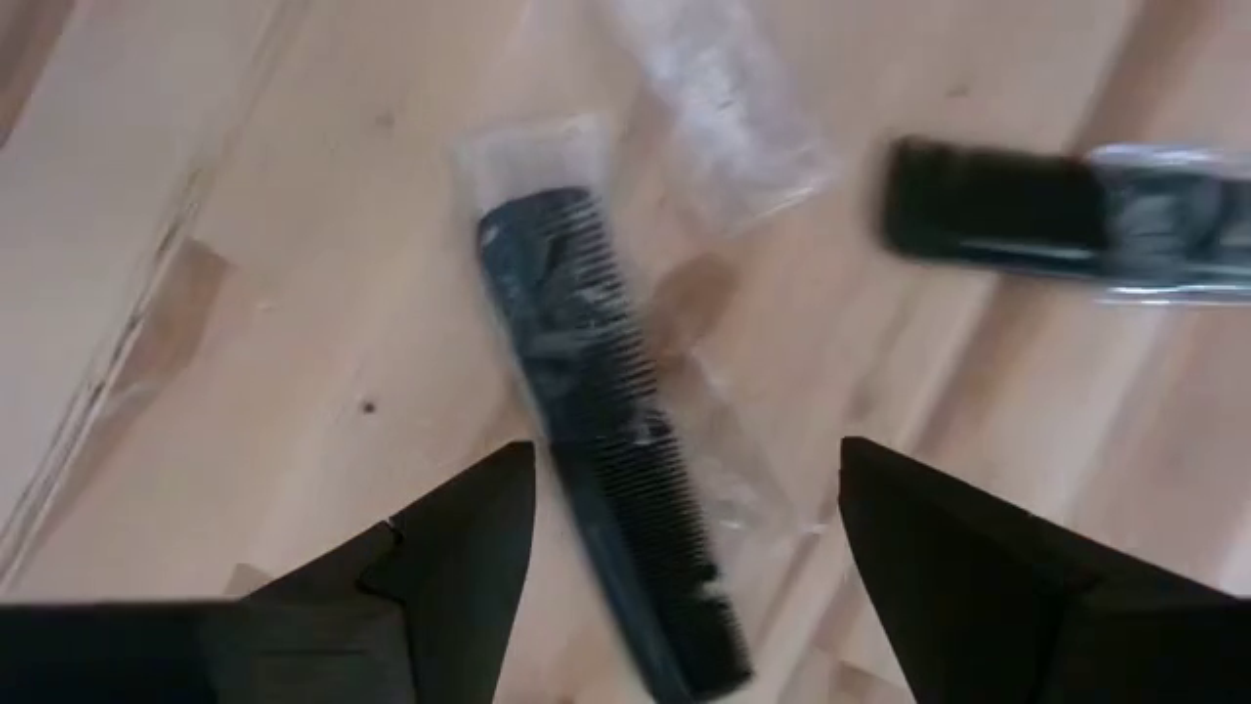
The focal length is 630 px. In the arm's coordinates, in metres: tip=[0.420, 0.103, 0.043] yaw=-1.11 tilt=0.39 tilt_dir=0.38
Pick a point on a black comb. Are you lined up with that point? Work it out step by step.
Black comb: at (544, 245)
Going straight down, the gripper lands at: (674, 434)
Error right in the image ≈ -0.031 m
Error up in the image ≈ 0.046 m
Image right, in the arm's axes = (cos(yaw), sin(yaw)) = (cos(-1.11), sin(-1.11)) = (0.445, -0.896)
Image up, in the arm's axes = (-sin(yaw), cos(yaw)) = (0.896, 0.445)
Move = error right · image right + error up · image up = -0.031 · (0.445, -0.896) + 0.046 · (0.896, 0.445) = (0.027, 0.048) m
Target = tip + move = (0.420, 0.103) + (0.027, 0.048) = (0.447, 0.151) m
Length of the move = √(0.027² + 0.048²) = 0.055 m
Lined up (within 0.02 m)? 0.055 ≥ 0.02, so no
